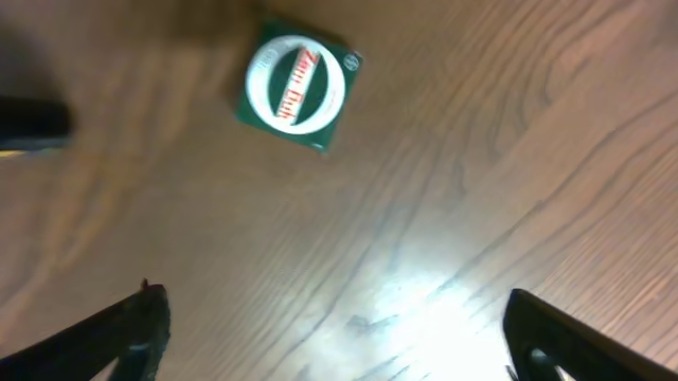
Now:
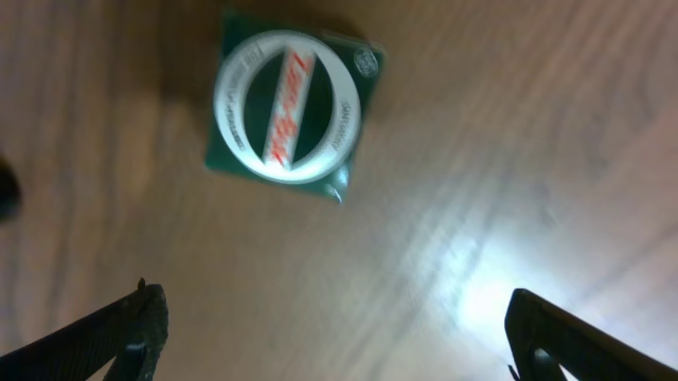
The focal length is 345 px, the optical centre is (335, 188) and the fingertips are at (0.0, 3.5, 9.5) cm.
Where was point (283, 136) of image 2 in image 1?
[292, 103]
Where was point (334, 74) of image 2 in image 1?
[330, 66]
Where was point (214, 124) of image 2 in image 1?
[246, 87]
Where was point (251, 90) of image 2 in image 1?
[275, 69]
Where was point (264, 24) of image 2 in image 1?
[290, 30]
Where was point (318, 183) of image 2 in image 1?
[311, 137]
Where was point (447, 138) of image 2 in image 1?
[399, 123]
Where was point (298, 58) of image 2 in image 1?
[308, 53]
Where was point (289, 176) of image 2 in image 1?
[291, 130]
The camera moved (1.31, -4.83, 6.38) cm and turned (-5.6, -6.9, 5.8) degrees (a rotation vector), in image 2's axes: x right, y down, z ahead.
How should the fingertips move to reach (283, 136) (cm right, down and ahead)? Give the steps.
In image 1: (292, 103)
Lens distortion: small
Corrected for the turn = (292, 103) rotated by (5.6, 6.9, -5.8) degrees = (323, 70)
Shift in y = 70 - 136 = -66 px
Pixels from centre = 70 - 188 = -118 px
Depth = (focal length × move down - pixels from centre × move ahead) / shift = (345 × (-4.83) - (-118) × 6.38) / (-66) = (-1666.35 - (-752.84)) / (-66) = -913.51 / (-66) = 13.8 cm
Right of the camera = (x - centre x) × depth / focal length = (283 - 335) × 13.8 / 345 = -2.1 cm
Down from the camera = (y - centre y) × depth / focal length = (136 - 188) × 13.8 / 345 = -2.1 cm
From the fingertips = (right, down, depth) - fingertips = (-2.1, -2.1, 13.8) - (0.0, 3.5, 9.5) = (-2.1, -5.6, 4.3) cm
Between the fingers? no
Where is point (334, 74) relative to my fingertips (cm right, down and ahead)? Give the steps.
In image 1: (330, 66)
Lens distortion: small
Corrected for the turn = (330, 66) rotated by (5.6, 6.9, -5.8) degrees = (358, 25)
Shift in y = 25 - 74 = -49 px
Pixels from centre = 25 - 188 = -163 px
Depth = (focal length × move down - pixels from centre × move ahead) / shift = (345 × (-4.83) - (-163) × 6.38) / (-49) = (-1666.35 - (-1039.94)) / (-49) = -626.41 / (-49) = 12.8 cm
Right of the camera = (x - centre x) × depth / focal length = (334 - 335) × 12.8 / 345 = 0.0 cm
Down from the camera = (y - centre y) × depth / focal length = (74 - 188) × 12.8 / 345 = -4.2 cm
From the fingertips = (right, down, depth) - fingertips = (0.0, -4.2, 12.8) - (0.0, 3.5, 9.5) = (0.0, -7.7, 3.3) cm
Between the fingers? no
